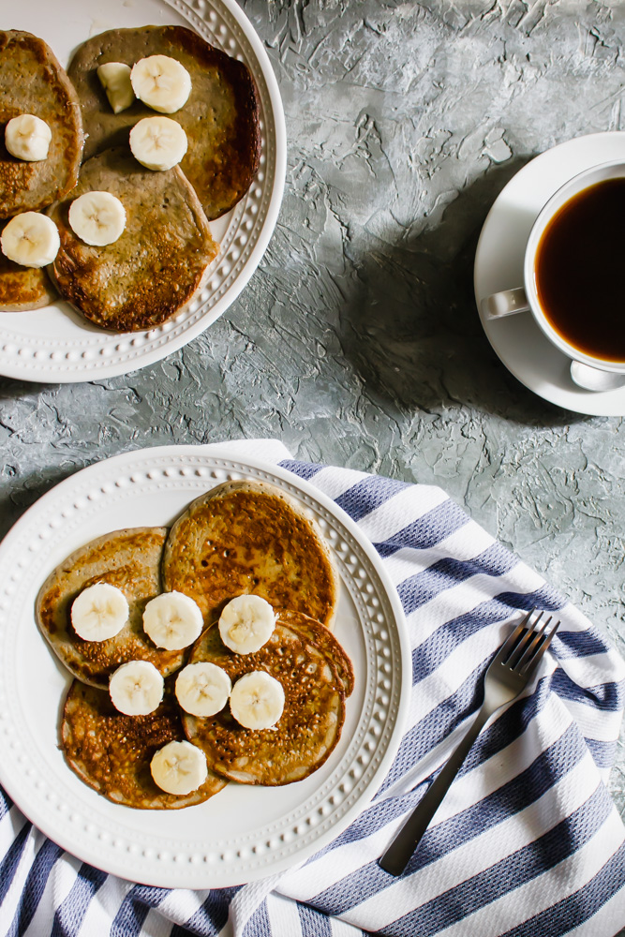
How much is the width of the stack of pancakes at [211, 576] (centimeters)? Format: JSON
Answer:
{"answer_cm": 19.1}
What gripper opening do I need for the banana slice at [161, 83] (centimeters)? Format: JSON
Answer:
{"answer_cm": 3.6}
Any idea how wide the pancake with banana slices at [200, 116] is (centimeters)? Format: JSON
Answer:
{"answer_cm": 12.1}
width of the fork handle at [430, 800] (centimeters)? Format: JSON
Answer:
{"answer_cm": 1.1}
Need the bigger of the fork handle at [430, 800] and the metal fork at [494, 698]. Format: JSON
Answer:
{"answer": "metal fork"}
